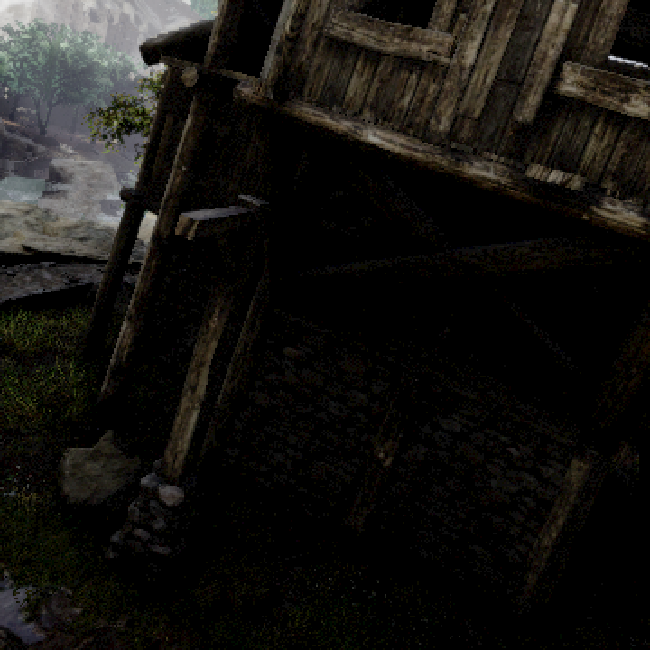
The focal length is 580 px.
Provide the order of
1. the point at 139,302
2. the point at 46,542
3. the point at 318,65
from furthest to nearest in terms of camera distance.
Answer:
1. the point at 139,302
2. the point at 46,542
3. the point at 318,65

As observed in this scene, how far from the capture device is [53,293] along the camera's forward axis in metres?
18.1

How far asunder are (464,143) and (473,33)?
3.41 feet

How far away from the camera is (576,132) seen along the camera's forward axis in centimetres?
514

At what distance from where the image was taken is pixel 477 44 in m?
5.24

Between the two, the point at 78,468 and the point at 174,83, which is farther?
the point at 174,83

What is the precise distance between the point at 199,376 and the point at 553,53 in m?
4.98

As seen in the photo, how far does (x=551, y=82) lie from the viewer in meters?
5.13

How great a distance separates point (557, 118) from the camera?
5.17m

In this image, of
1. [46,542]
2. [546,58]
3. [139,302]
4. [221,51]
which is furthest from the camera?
[139,302]

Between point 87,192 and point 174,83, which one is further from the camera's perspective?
point 87,192

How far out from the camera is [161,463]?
720 cm

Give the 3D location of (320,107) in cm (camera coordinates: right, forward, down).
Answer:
(-5, 587, -232)

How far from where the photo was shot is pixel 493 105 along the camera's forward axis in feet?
17.5

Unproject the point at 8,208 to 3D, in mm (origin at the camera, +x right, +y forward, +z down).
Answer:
(-13988, 24758, -5224)

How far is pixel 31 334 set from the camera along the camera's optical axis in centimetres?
1391

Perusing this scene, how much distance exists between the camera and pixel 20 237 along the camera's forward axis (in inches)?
880

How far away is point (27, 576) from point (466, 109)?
687 cm

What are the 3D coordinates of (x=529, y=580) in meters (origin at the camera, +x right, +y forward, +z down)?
(2.72, 8.23, 3.33)

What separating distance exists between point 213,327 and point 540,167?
3805 mm

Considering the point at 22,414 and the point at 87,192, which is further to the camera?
the point at 87,192

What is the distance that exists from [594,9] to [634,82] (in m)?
0.77

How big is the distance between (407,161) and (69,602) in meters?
5.87
